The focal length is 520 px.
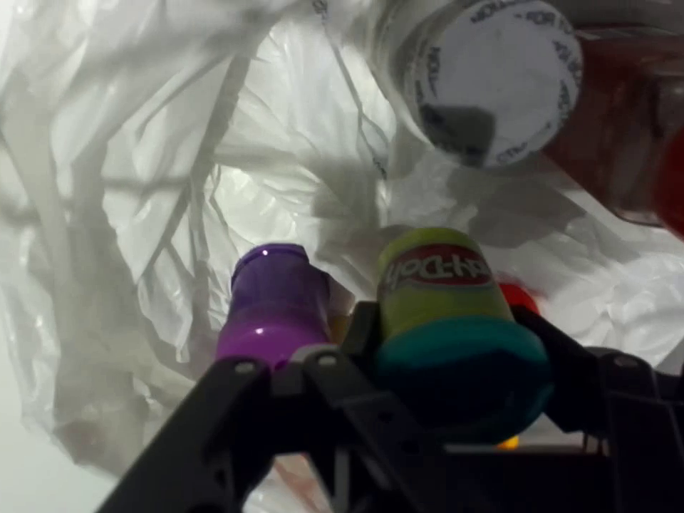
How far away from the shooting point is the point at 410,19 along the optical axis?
13.5cm

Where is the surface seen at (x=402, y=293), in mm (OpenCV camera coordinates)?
(17, 11, 148)

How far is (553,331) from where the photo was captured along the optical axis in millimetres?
149

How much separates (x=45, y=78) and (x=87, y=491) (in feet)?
0.899

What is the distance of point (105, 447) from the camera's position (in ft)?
0.592

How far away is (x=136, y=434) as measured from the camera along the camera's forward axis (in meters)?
0.193

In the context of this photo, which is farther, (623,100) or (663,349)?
(663,349)

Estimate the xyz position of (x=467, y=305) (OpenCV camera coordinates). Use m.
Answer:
(0.033, 0.013, 0.135)

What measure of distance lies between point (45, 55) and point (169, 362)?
0.428 feet

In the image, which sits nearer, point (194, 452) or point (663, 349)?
point (194, 452)

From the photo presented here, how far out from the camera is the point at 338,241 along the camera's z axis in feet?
0.714

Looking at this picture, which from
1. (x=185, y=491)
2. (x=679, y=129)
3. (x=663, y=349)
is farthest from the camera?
(x=663, y=349)

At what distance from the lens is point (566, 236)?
218mm

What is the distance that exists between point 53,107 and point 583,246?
20.2cm

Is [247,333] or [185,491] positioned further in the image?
[247,333]

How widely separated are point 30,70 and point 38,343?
78mm

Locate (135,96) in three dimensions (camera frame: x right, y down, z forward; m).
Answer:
(-0.057, -0.044, 0.145)

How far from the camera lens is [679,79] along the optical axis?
0.128 metres

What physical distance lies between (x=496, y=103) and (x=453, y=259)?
4.9 centimetres

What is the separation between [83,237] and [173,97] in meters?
0.056

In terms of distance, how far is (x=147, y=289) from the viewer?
20.9 cm

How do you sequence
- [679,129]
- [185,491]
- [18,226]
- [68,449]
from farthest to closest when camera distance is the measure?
[68,449] → [18,226] → [679,129] → [185,491]

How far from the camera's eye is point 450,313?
0.131 metres
